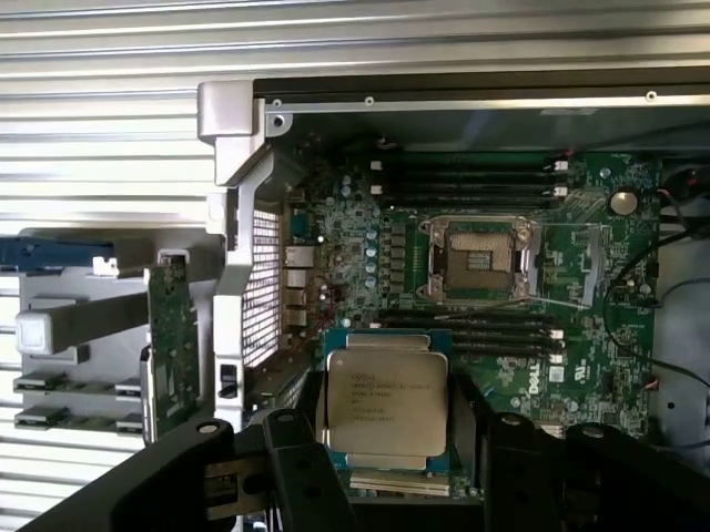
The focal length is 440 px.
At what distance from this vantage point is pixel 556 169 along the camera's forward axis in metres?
0.345

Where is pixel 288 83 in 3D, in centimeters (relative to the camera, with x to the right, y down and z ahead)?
(-3.5, -10.0, 23.2)

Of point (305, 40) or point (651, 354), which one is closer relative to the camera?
point (651, 354)

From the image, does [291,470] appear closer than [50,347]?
Yes

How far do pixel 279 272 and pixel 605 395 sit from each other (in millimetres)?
291

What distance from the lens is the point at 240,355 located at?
24.4 centimetres

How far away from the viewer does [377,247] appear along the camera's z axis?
38.2 cm

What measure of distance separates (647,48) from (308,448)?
1.439ft

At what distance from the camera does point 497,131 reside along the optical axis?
1.013 feet

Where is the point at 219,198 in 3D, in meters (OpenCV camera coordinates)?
(-0.080, -0.043, 0.258)

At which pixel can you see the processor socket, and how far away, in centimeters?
(478, 256), 36.7 centimeters

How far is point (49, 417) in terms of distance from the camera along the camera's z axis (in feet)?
1.396

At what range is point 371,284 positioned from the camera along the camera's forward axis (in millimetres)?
377

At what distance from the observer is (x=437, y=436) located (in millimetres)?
138

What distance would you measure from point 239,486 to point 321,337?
0.296 m

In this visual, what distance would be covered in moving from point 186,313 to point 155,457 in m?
0.322

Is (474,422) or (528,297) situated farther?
(528,297)

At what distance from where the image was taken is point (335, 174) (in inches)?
15.13

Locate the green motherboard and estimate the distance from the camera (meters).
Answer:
[577, 334], 0.364 meters

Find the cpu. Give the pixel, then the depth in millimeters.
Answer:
(385, 399), 140 millimeters
